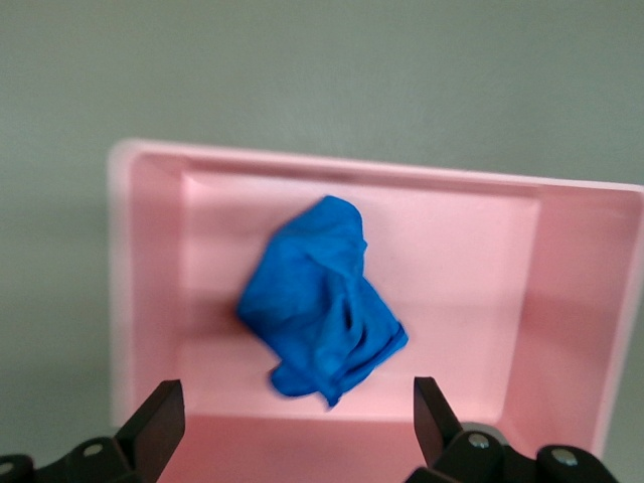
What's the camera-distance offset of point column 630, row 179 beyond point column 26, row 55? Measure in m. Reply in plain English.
In this image, point column 630, row 179 is behind point column 26, row 55 by roughly 0.050 meters.

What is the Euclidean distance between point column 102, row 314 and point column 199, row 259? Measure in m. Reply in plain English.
A string stretched from point column 102, row 314 to point column 199, row 259 would measure 0.094 meters.

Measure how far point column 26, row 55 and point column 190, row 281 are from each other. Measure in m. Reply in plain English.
From point column 26, row 55 to point column 190, row 281 it is 0.203 meters.

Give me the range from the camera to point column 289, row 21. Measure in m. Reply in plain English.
The camera depth at point column 289, row 21 is 0.290 meters.

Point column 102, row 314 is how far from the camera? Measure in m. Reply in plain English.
Point column 102, row 314 appears at a camera distance of 0.319 meters.

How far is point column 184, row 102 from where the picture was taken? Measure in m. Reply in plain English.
From the look of it, point column 184, row 102 is 0.295 meters from the camera.

